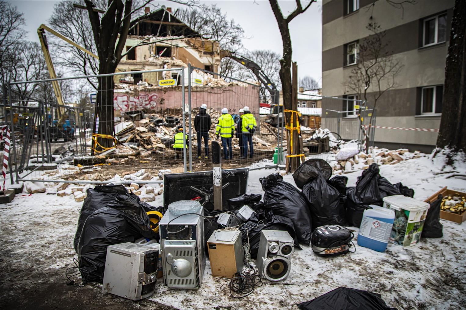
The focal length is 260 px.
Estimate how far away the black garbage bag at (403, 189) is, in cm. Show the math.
Edges: (394, 184), (413, 195)
True size ≈ 32.2 cm
Size in pixels = sqrt((413 - 394)^2 + (195 - 184)^2) = 22 px
Depth = focal length * true size / size in pixels = 260 * 32.2 / 22 = 380.5 cm
